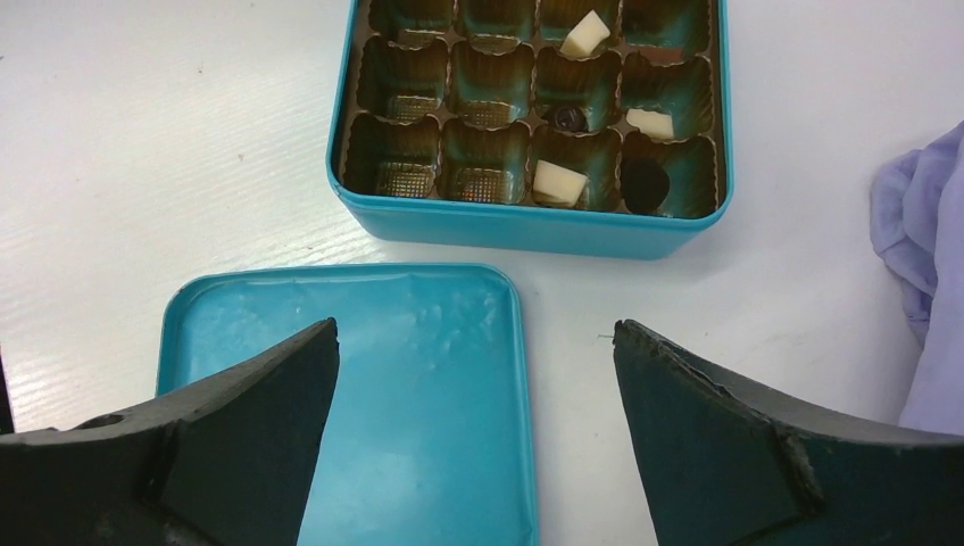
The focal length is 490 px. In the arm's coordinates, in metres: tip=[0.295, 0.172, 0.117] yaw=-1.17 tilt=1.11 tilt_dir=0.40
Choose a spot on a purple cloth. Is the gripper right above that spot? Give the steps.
Purple cloth: pixel (919, 184)
Where the gripper would land: (474, 354)
Gap right in the picture ~ 0.223 m
Gap up in the picture ~ 0.083 m
Picture right, in the arm's axes = (cos(yaw), sin(yaw)) = (cos(-1.17), sin(-1.17)) = (0.390, -0.921)
Picture up, in the arm's axes = (-sin(yaw), cos(yaw)) = (0.921, 0.390)
Move = gap right * picture right + gap up * picture up = 0.223 * (0.390, -0.921) + 0.083 * (0.921, 0.390) = (0.163, -0.173) m
New position = tip + move = (0.295, 0.172) + (0.163, -0.173) = (0.458, -0.001) m
Distance to move = sqrt(0.163**2 + (-0.173)**2) = 0.238 m
Lined up (within 0.02 m)? 0.238 >= 0.02, so no
